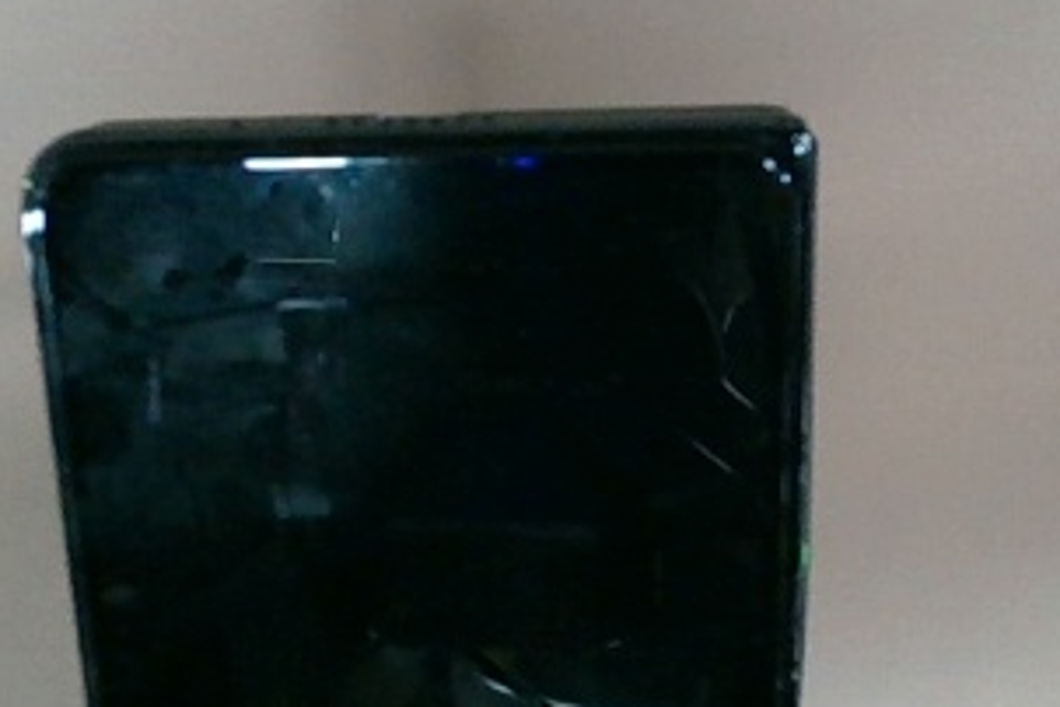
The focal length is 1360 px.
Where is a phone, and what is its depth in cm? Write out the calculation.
Pixel: (428, 400)
Edge pixels: (78, 608), (802, 608)
Span in the image = 802 - 78 = 724 px
Actual span ~ 6.9 cm
Distance = focal length * actual span / span in the image = 1360 * 6.9 / 724 = 13.0 cm
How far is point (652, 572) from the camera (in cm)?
12.7
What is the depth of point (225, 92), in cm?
25.4
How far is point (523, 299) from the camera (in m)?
0.121
